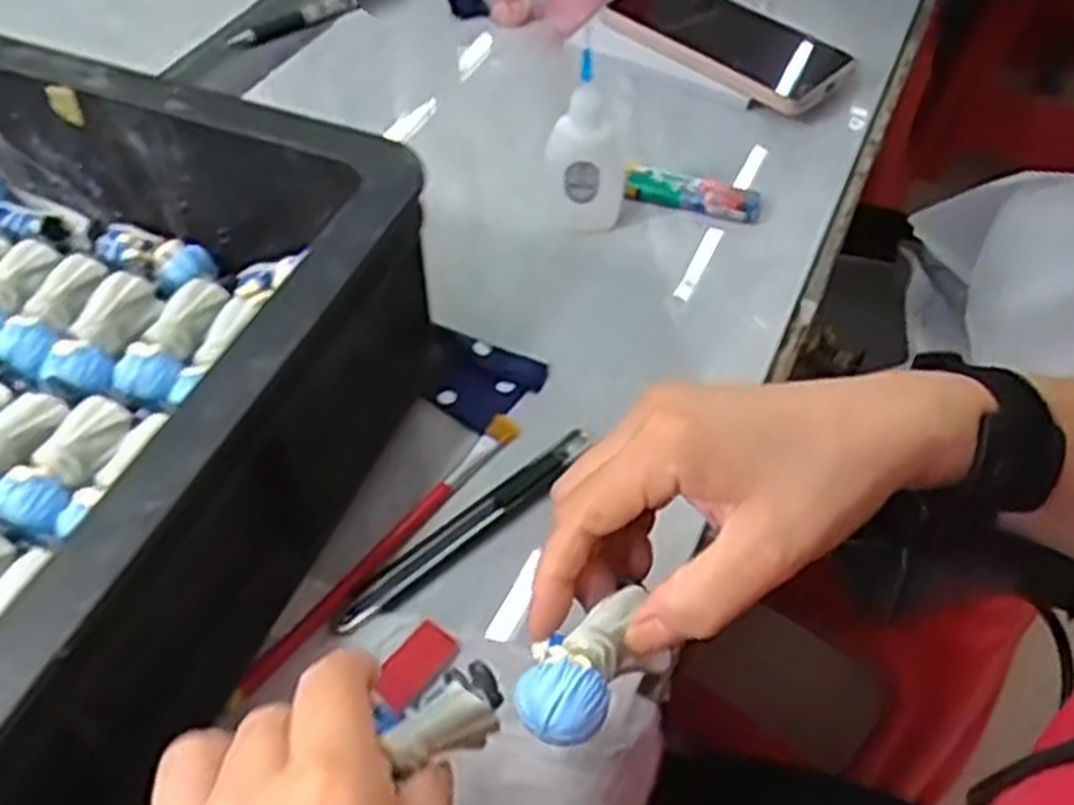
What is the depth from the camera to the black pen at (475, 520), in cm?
38.9
